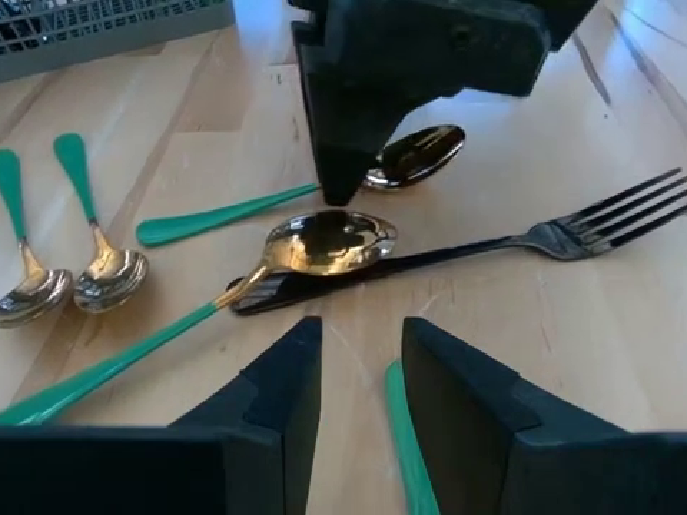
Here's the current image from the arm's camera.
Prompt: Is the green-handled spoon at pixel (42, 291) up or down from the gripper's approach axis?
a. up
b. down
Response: b.

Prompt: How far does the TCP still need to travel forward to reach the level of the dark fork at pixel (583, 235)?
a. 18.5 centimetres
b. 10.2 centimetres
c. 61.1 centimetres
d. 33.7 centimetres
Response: b.

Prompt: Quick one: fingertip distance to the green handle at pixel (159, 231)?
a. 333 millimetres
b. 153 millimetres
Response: b.

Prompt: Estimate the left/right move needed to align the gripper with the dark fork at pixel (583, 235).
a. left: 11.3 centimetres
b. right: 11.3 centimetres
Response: b.

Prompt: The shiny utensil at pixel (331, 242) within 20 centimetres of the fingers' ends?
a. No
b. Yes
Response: b.

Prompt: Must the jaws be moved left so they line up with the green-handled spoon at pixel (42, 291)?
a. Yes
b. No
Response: a.

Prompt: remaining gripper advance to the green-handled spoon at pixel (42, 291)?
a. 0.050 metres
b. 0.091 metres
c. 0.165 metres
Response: b.

